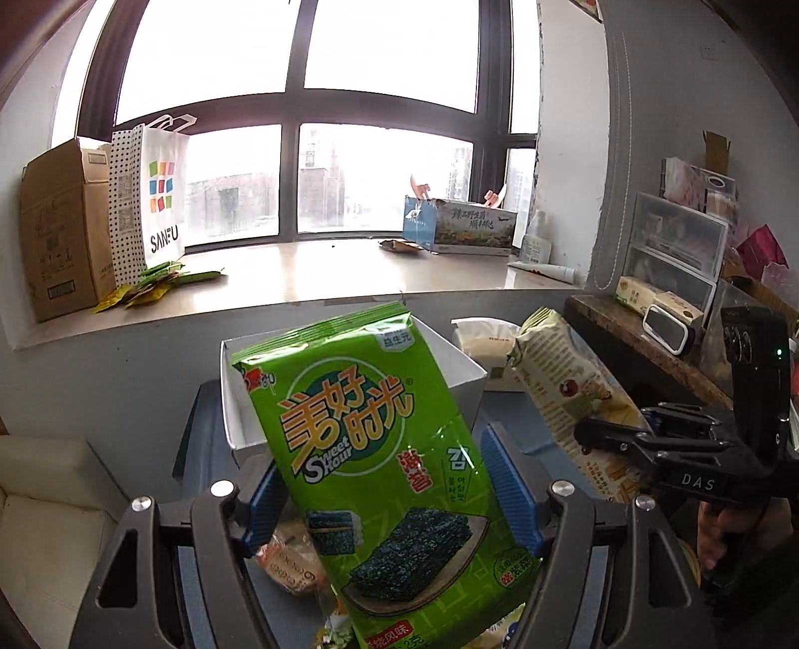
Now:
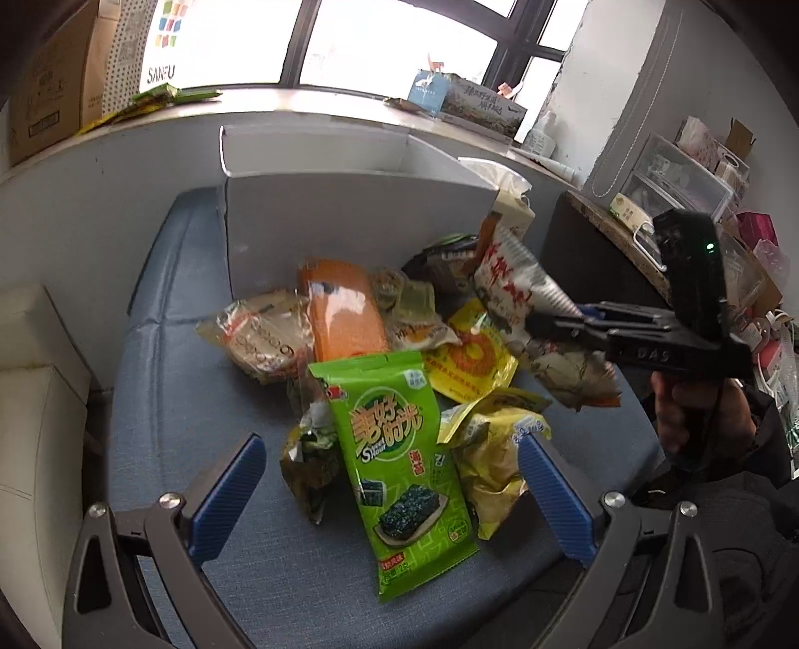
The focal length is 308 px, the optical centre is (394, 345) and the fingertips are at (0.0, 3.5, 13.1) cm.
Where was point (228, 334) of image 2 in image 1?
[264, 561]
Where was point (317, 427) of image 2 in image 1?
[336, 631]
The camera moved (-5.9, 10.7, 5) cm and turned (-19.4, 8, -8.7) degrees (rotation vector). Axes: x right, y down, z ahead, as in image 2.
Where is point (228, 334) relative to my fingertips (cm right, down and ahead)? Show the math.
Same point in image 1: (264, 561)
Lens distortion: too large to triangulate
Estimated depth: about 20.0 cm
Right of the camera: about -12.0 cm
Down from the camera: about -0.8 cm
Offset = (right, down, depth) - fingertips = (-12.0, -0.8, 20.0) - (0.0, 3.5, 13.1) = (-12.0, -4.3, 6.9) cm
If I closed now, would that point be between the fingertips? no
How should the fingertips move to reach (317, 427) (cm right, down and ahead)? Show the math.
Same point in image 1: (336, 631)
Lens distortion: too large to triangulate
Estimated depth: about 17.0 cm
Right of the camera: about -4.4 cm
Down from the camera: about 4.7 cm
Offset = (right, down, depth) - fingertips = (-4.4, 4.7, 17.0) - (0.0, 3.5, 13.1) = (-4.4, 1.2, 3.9) cm
If I closed now, would that point be between the fingertips? no
